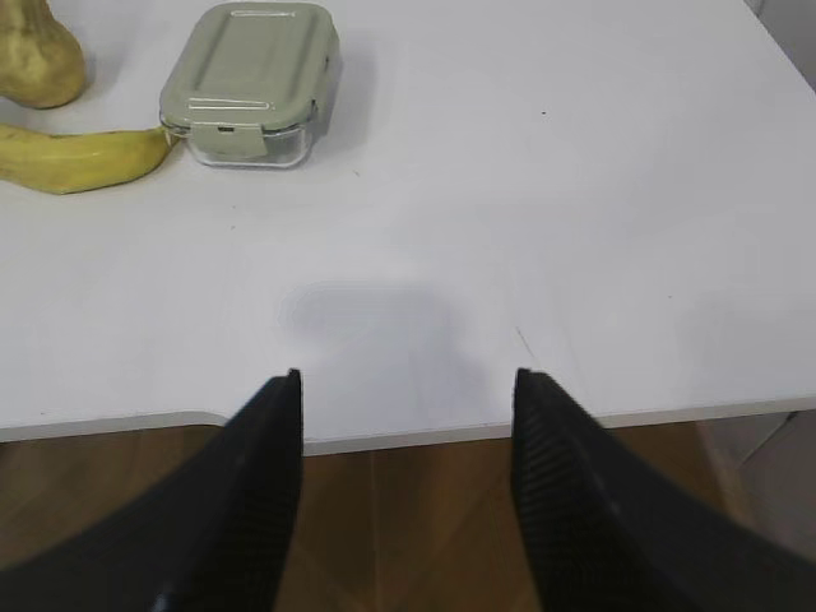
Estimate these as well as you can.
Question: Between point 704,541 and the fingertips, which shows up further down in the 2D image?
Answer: point 704,541

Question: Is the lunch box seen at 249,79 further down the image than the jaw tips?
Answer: no

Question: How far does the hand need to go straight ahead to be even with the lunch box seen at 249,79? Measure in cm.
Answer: 34.1

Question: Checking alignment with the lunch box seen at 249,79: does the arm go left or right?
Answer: left

